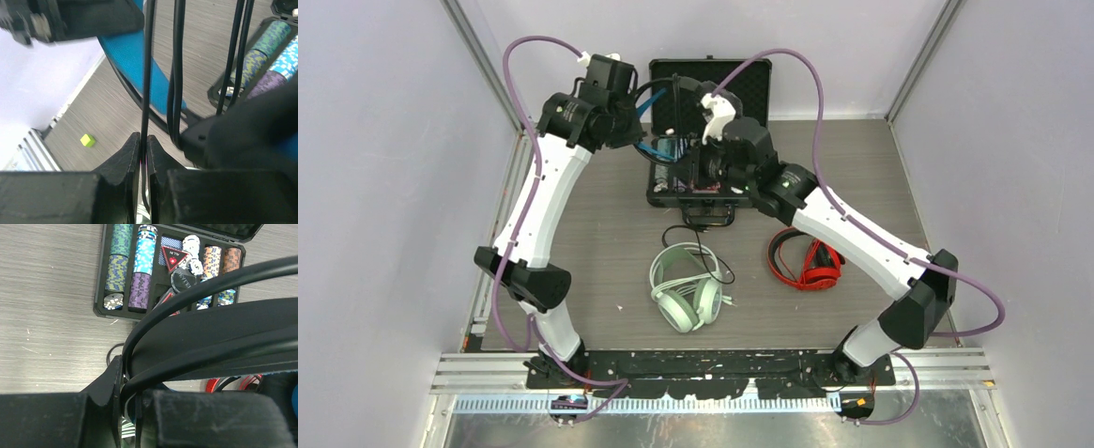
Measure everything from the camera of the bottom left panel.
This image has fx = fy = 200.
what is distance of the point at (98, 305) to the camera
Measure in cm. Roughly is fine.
Around 40 centimetres.
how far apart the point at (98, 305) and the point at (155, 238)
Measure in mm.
~178 millimetres
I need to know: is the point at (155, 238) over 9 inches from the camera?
Yep.
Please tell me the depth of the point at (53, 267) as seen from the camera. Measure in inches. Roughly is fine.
Roughly 16 inches.
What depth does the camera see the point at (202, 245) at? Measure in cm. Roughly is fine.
46 centimetres from the camera.
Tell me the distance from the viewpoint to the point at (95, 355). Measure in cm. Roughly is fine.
45 centimetres.
